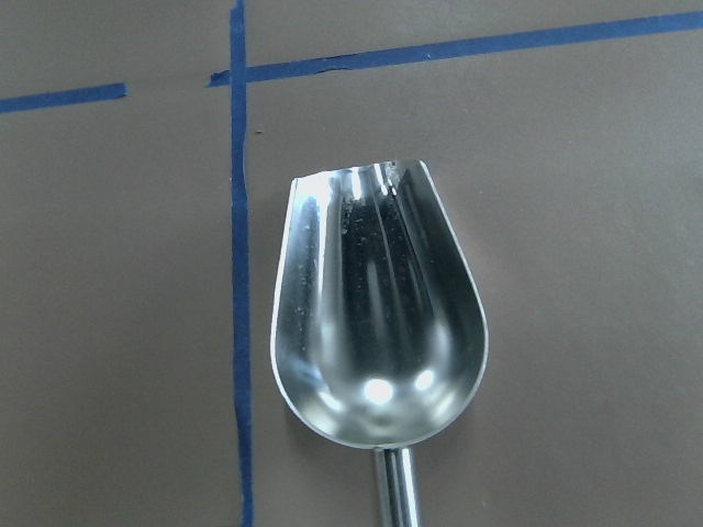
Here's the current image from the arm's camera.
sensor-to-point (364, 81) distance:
29.8 centimetres
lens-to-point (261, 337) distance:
28.2 centimetres
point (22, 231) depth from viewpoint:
31.1 centimetres
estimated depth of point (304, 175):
29.3 centimetres
